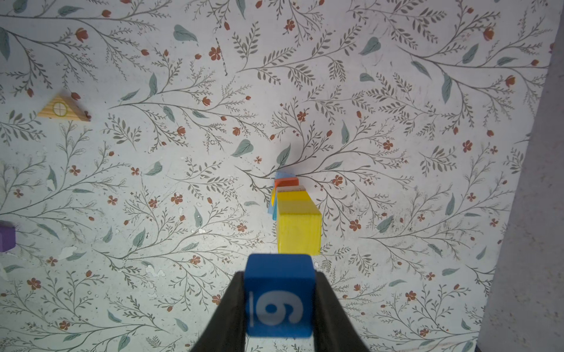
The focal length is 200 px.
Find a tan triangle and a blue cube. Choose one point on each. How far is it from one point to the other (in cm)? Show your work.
Tan triangle: pixel (61, 108), depth ~ 25.5 cm
Blue cube: pixel (279, 275), depth ~ 8.1 cm
Gap in the image plane ~ 30.8 cm
Depth gap = 25.5 - 8.1 = 17.4 cm
Distance = sqrt(gap in the image plane**2 + depth gap**2) = sqrt(30.8**2 + 17.4**2) = 35.4 cm
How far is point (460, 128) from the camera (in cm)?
30.2
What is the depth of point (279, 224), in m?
0.137
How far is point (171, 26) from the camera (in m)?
0.261
